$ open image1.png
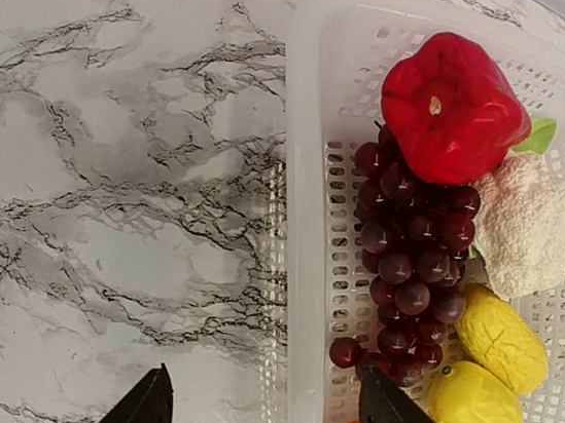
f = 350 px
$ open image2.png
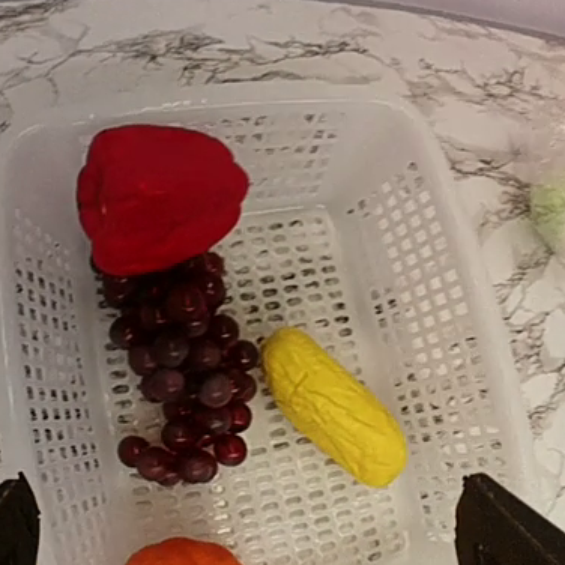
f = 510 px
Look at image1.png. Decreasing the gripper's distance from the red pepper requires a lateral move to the right.
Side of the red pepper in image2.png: left.
